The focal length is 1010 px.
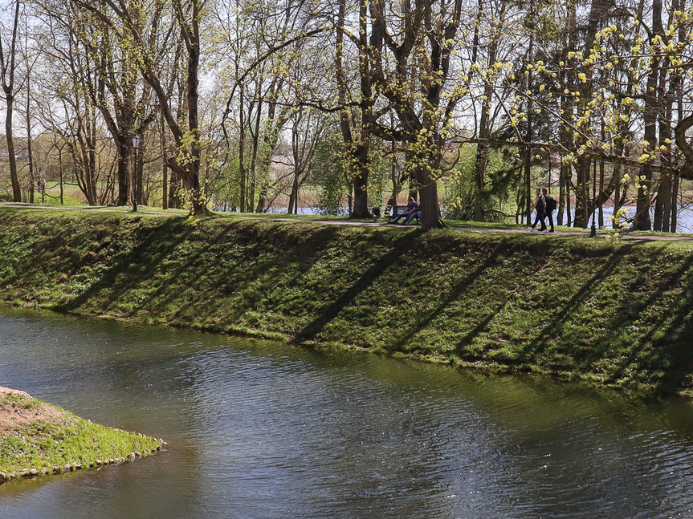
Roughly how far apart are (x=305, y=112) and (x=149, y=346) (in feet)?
68.6

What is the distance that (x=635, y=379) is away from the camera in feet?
68.2

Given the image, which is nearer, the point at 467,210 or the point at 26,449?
the point at 26,449

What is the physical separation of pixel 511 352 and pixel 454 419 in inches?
213

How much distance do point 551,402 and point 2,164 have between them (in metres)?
58.8

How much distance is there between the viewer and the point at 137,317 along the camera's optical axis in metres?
29.2

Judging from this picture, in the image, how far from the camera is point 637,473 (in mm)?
14610

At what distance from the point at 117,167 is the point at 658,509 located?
44828 millimetres

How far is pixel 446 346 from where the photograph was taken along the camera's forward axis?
23870 millimetres

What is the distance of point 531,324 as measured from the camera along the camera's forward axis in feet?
78.0

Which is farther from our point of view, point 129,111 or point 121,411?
point 129,111

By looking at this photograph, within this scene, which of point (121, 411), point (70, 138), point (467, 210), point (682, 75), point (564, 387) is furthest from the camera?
point (70, 138)

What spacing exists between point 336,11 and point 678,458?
72.9 feet

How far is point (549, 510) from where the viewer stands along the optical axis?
1283 cm

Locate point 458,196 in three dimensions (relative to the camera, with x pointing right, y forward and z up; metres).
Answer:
(4.27, 38.89, 2.45)

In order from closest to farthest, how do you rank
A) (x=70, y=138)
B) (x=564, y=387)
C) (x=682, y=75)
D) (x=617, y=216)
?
(x=617, y=216) → (x=682, y=75) → (x=564, y=387) → (x=70, y=138)

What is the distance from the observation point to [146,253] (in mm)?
32564

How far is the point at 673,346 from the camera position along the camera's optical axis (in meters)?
21.5

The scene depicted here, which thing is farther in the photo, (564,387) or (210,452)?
(564,387)

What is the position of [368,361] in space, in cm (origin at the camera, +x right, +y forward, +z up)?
(48, 2334, -232)

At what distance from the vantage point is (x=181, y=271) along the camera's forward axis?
101 feet

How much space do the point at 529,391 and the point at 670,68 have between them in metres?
12.0

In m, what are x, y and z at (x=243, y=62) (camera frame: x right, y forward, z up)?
(-4.86, 47.09, 9.31)
